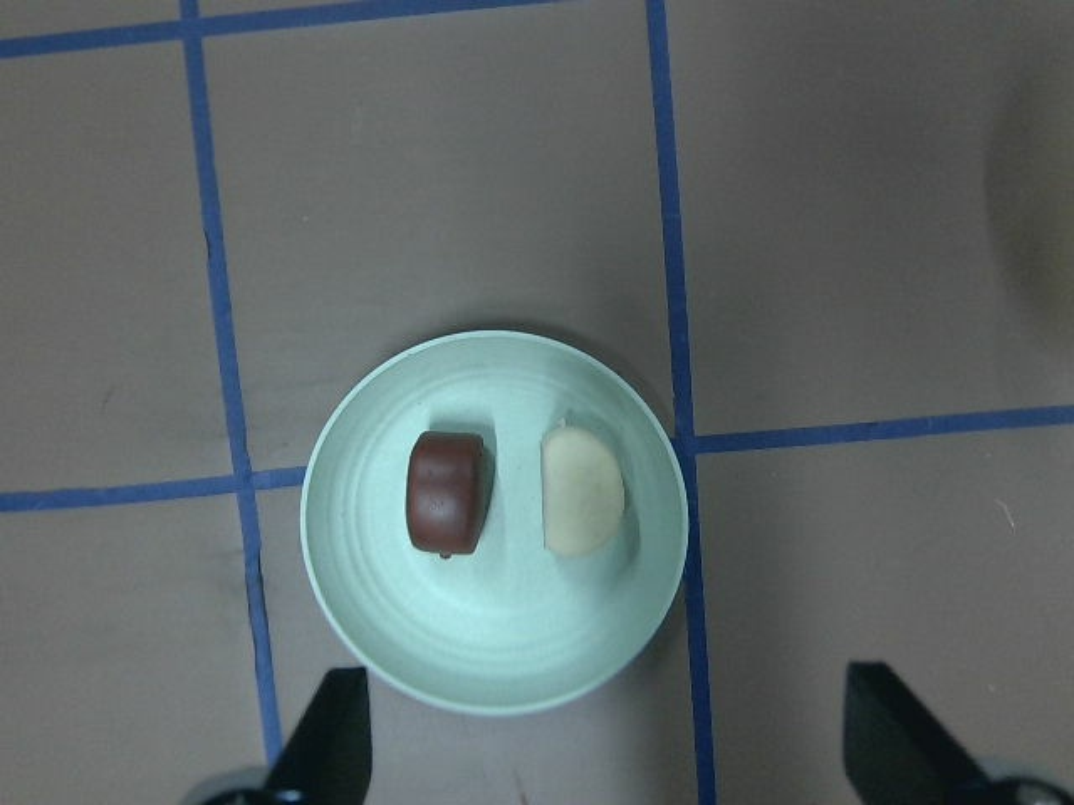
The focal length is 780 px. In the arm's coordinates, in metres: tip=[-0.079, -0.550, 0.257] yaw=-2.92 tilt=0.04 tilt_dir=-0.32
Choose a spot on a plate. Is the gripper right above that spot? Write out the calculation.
Plate: at (512, 628)
Where the gripper would land: (581, 479)
Offset right in the picture: about -0.038 m
Offset up in the picture: about -0.089 m
Picture right, in the arm's axes = (cos(yaw), sin(yaw)) = (cos(-2.92), sin(-2.92)) = (-0.976, -0.220)
Picture up, in the arm's axes = (-sin(yaw), cos(yaw)) = (0.220, -0.976)
Move = offset right * picture right + offset up * picture up = -0.038 * (-0.976, -0.220) + (-0.089) * (0.220, -0.976) = (0.018, 0.095) m
Target = tip + move = (-0.079, -0.550) + (0.018, 0.095) = (-0.061, -0.455) m
Length of the move = sqrt(0.018^2 + 0.095^2) = 0.097 m
Lined up (within 0.02 m)? 0.097 >= 0.02, so no
